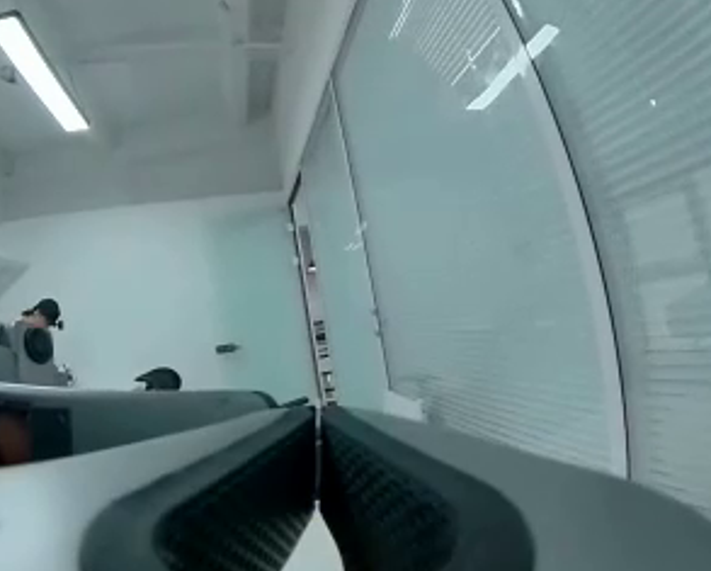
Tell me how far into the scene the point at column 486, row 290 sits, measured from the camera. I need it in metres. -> around 0.86 m
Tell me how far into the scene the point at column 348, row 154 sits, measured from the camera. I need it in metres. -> around 1.64 m
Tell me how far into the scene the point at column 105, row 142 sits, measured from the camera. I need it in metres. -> around 3.08 m
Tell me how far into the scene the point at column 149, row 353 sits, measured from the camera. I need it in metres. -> around 3.09 m
